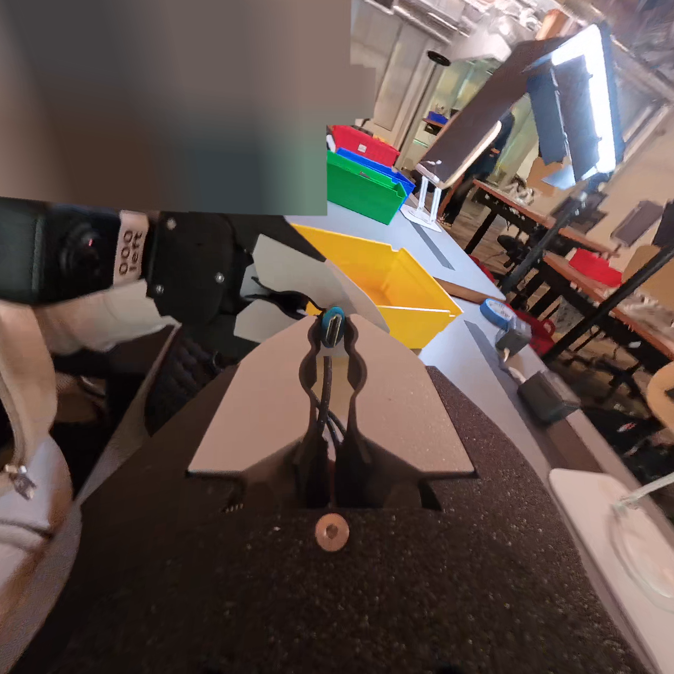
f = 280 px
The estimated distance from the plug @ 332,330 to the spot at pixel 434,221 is 121.2 cm.
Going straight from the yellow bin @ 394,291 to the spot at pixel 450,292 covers 24.3 cm.
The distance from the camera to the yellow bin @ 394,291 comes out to 61.3 cm.
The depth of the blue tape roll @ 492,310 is 73.6 cm.
